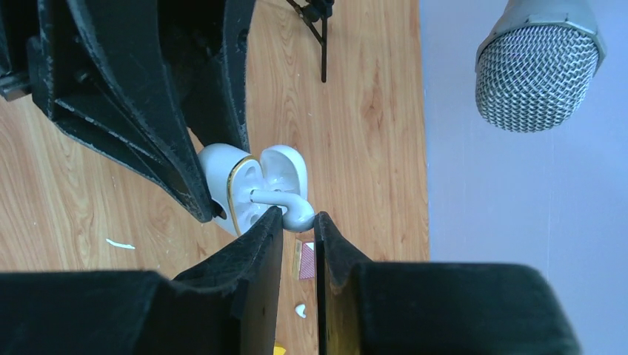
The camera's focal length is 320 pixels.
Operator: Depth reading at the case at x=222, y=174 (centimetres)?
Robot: ~13.7 centimeters.
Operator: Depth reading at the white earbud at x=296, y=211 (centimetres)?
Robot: ~13.7 centimeters.
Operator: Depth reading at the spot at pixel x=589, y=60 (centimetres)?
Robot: ~13.1 centimeters.
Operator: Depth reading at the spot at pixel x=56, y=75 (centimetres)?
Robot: ~10.2 centimeters.
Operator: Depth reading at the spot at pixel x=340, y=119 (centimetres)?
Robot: ~55.9 centimeters.
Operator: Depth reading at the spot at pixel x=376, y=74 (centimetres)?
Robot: ~59.8 centimeters.
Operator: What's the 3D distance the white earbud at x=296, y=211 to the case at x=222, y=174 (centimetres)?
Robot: ~3.6 centimeters.
